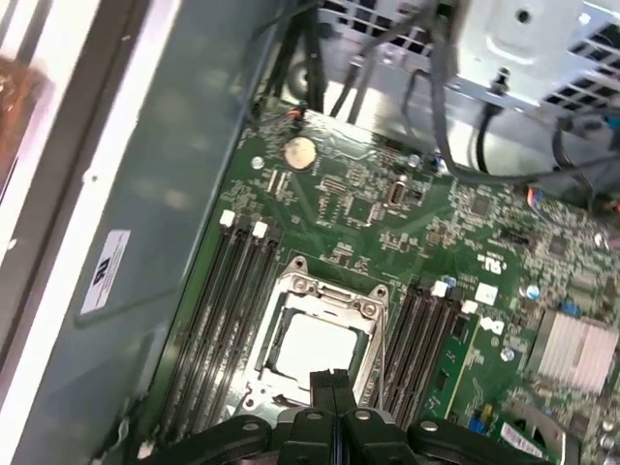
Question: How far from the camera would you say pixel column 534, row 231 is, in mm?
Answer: 252 mm from the camera.

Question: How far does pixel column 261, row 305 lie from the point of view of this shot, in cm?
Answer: It's about 24.4 cm away.

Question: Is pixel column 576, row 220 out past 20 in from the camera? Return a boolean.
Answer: false

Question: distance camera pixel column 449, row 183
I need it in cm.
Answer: It's about 25.1 cm away.

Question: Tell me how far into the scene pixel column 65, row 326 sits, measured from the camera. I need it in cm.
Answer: Depth: 9.8 cm.

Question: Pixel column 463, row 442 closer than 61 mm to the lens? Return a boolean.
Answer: false

